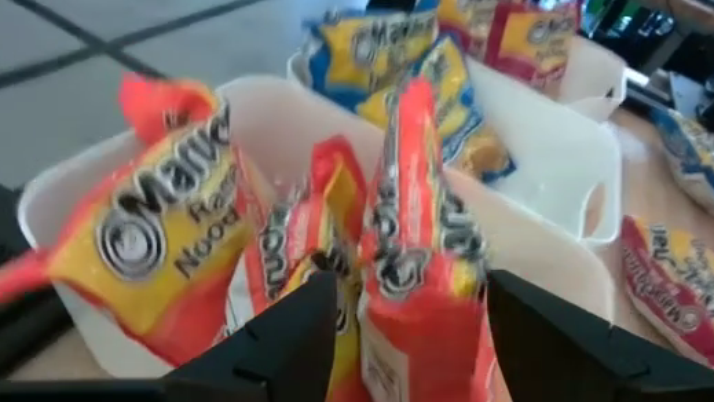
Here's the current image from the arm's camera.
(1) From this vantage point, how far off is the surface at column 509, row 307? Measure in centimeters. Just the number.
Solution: 8.9
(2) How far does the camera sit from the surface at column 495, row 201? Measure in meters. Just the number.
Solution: 0.212
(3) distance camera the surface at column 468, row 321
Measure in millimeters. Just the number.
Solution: 104
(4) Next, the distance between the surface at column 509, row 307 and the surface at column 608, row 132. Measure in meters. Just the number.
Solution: 0.265
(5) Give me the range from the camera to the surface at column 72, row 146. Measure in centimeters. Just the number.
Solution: 135.8
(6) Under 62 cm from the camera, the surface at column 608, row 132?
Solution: Yes.
